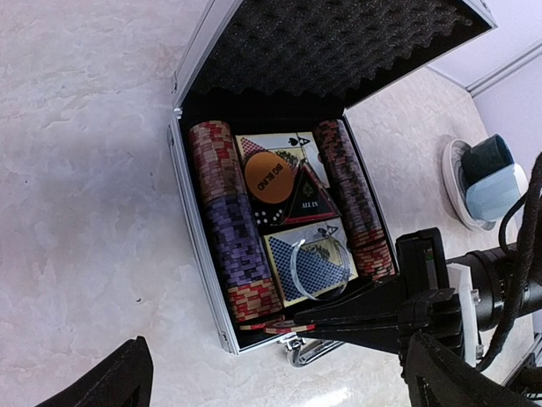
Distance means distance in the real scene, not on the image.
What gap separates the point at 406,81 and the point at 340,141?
1.090 ft

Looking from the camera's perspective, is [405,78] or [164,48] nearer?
[164,48]

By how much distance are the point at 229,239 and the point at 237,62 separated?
137 millimetres

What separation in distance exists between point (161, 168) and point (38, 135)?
0.124m

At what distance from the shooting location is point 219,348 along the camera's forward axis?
0.241 m

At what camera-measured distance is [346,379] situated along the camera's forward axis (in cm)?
28.2

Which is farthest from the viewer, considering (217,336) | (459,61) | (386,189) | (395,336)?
(459,61)

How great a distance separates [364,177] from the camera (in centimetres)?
31.9

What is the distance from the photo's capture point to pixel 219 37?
16.4 centimetres

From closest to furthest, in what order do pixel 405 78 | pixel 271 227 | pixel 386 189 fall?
pixel 271 227 → pixel 386 189 → pixel 405 78

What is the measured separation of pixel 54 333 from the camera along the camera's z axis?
0.184 meters

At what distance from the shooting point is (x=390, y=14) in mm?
189

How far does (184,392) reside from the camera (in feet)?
0.704

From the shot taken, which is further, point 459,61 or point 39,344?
point 459,61

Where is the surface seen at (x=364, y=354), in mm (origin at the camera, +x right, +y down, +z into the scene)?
(102, 165, 302)

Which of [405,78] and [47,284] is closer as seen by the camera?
[47,284]

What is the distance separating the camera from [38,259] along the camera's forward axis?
0.196m

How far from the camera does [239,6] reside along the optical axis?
5.56 inches

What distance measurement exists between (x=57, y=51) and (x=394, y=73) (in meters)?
0.354

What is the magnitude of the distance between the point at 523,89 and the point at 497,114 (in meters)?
0.117

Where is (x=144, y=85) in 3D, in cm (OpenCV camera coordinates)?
(-12.9, -12.0, 28.5)

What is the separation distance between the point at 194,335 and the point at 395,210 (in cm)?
29.4

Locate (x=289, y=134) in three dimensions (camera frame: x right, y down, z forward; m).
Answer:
(0.018, -0.071, 0.313)
